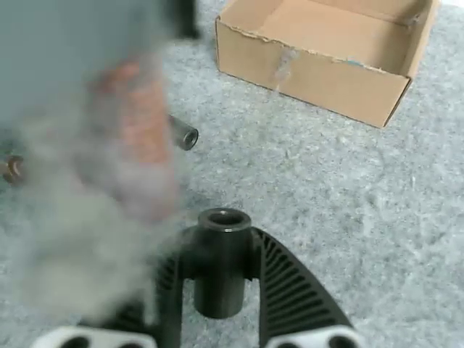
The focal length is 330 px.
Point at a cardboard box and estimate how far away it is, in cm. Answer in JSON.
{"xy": [358, 48], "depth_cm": 30.9}
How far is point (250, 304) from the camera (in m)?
0.184
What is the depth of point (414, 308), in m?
0.184
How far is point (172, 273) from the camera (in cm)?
9.5
